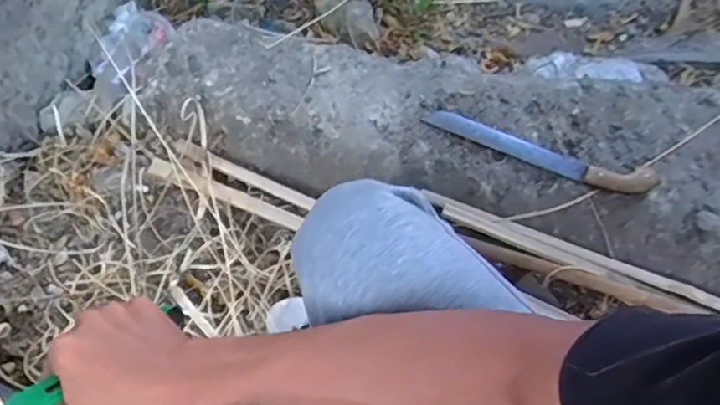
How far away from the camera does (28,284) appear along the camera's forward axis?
0.819 meters

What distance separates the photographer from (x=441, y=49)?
1.210 m

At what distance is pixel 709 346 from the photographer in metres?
0.312

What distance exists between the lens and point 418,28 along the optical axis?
1246 millimetres

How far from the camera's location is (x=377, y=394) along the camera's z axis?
0.417 meters

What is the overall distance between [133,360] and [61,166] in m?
0.579

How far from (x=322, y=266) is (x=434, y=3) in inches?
37.14

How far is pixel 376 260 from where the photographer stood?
0.452 m

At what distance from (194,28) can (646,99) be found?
696 millimetres

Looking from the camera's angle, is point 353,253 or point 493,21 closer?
point 353,253

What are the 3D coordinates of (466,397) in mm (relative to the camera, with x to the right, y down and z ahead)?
(71, 130, 410)

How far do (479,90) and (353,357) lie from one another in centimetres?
59.6

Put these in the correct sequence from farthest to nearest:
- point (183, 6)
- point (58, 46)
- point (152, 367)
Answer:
point (183, 6) > point (58, 46) > point (152, 367)

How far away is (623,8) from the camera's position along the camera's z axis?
1254 millimetres

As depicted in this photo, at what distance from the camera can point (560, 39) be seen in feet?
4.081

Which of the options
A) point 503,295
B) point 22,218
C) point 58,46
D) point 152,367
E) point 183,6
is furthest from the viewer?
point 183,6

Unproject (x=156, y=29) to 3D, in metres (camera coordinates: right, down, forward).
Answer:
(-0.356, -0.303, 1.082)

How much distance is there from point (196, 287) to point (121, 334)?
44.3 centimetres

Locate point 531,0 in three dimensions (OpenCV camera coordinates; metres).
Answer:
(0.356, -0.420, 1.283)

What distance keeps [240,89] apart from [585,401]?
695mm

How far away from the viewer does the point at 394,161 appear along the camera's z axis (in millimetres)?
884

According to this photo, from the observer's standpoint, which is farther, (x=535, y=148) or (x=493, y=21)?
(x=493, y=21)

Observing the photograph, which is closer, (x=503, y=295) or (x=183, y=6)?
(x=503, y=295)
